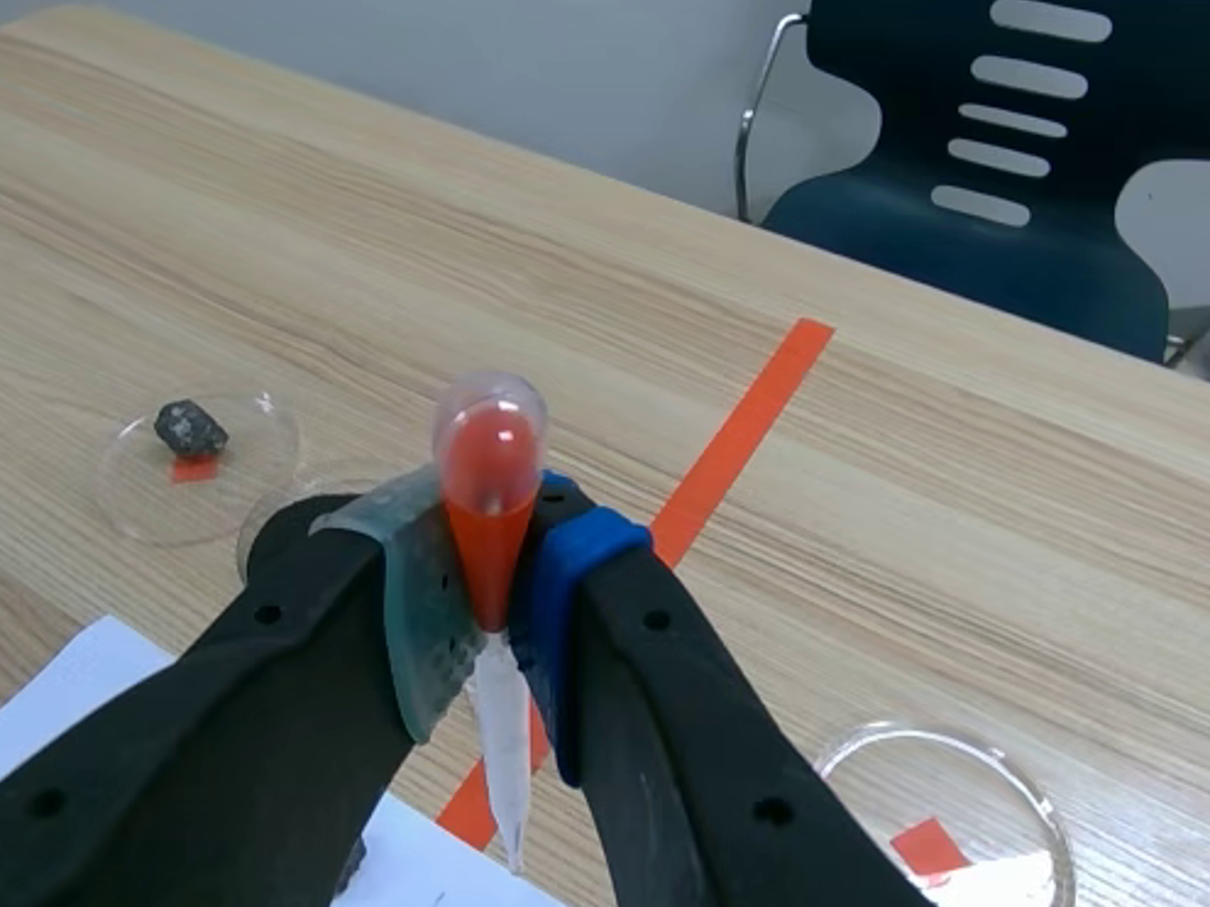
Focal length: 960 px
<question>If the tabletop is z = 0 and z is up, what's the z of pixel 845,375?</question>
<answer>Around 0.0 centimeters</answer>
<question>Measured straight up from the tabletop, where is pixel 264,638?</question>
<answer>Around 25.8 centimeters</answer>
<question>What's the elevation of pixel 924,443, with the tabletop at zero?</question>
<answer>Around 0.0 centimeters</answer>
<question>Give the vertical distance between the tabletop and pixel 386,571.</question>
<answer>Around 24.9 centimeters</answer>
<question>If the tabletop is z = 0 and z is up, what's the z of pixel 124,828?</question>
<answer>Around 26.7 centimeters</answer>
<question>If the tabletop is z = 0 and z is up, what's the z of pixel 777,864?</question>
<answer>Around 26.7 centimeters</answer>
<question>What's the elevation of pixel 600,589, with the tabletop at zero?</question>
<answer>Around 25.2 centimeters</answer>
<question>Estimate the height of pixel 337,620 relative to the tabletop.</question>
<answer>Around 25.3 centimeters</answer>
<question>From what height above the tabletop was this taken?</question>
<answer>Around 32.9 centimeters</answer>
